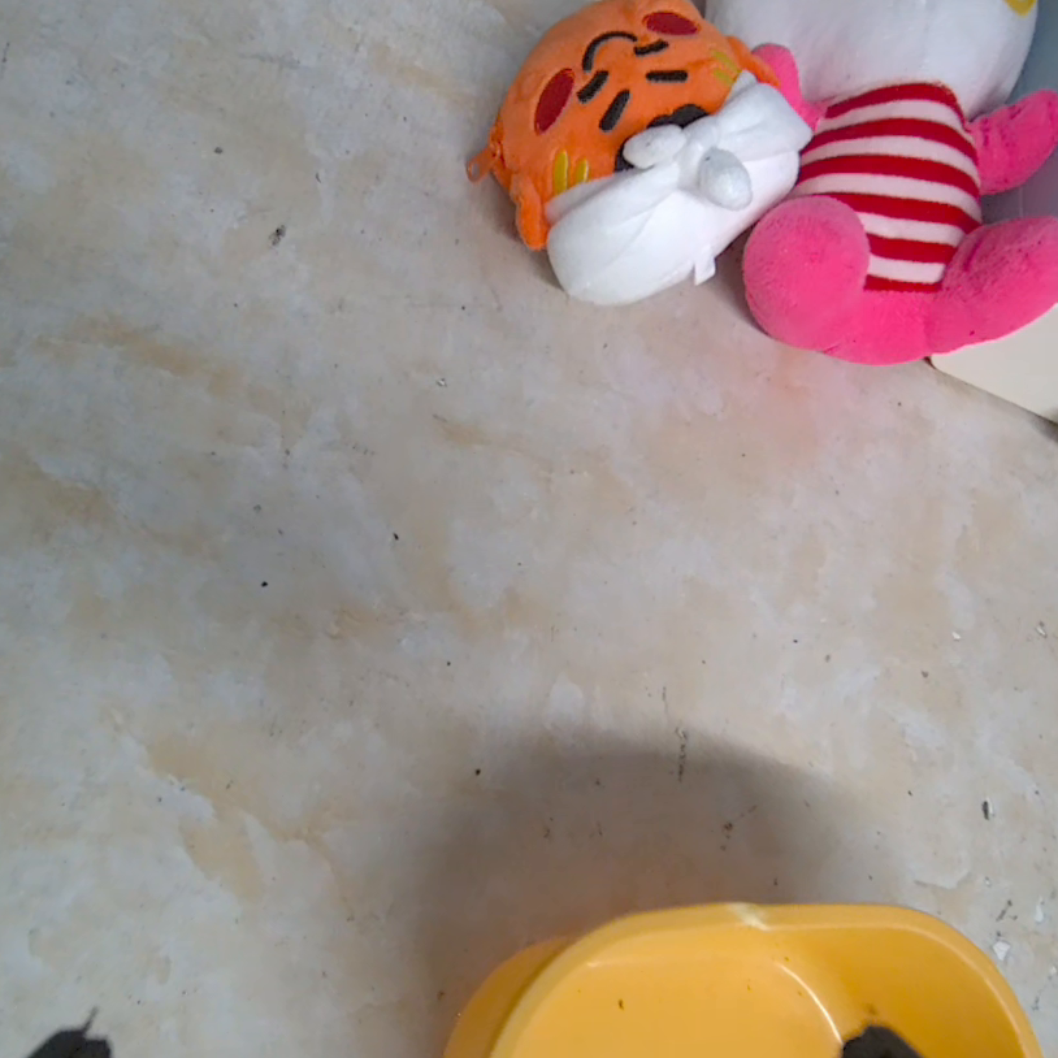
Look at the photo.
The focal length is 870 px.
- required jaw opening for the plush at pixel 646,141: 94 millimetres
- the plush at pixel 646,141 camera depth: 275 millimetres
